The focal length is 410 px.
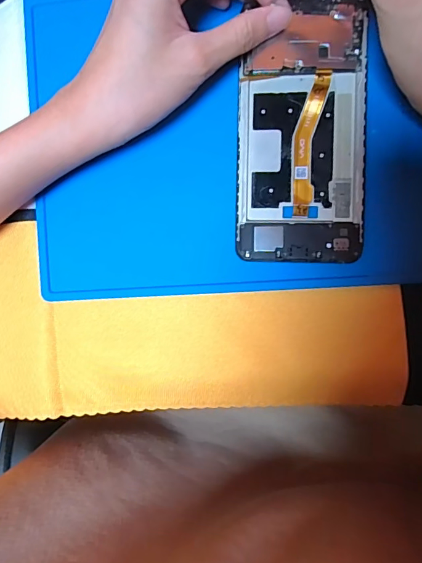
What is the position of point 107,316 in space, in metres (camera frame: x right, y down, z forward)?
(-0.065, 0.021, 0.255)

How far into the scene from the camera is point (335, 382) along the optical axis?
242mm

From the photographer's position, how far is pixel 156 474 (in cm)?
31.4

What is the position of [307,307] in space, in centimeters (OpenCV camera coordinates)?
(5.7, 1.5, 24.1)

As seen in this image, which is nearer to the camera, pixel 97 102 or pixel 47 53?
pixel 97 102

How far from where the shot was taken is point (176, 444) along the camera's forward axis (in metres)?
0.344

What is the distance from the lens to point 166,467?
12.69 inches

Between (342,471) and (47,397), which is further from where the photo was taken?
(342,471)

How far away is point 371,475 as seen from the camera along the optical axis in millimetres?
328

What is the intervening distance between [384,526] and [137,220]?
243mm

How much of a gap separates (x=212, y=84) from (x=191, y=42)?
0.041 metres

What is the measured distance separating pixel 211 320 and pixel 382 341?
99 mm

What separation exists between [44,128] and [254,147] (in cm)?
11.6

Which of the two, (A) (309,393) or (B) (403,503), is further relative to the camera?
(B) (403,503)

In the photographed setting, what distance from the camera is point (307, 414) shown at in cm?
37.4

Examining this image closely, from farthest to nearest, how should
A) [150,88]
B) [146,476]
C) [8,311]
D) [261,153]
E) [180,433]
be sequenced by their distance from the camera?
[180,433]
[146,476]
[8,311]
[261,153]
[150,88]

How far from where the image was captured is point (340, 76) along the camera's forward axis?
0.225 meters

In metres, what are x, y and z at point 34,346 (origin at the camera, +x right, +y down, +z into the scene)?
(-0.114, 0.041, 0.262)

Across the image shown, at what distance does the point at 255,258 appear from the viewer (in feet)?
0.769

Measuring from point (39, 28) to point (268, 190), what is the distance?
17.9 centimetres

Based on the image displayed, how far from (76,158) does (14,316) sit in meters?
0.116

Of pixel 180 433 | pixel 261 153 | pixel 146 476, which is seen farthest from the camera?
pixel 180 433

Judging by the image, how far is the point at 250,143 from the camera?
23.4cm
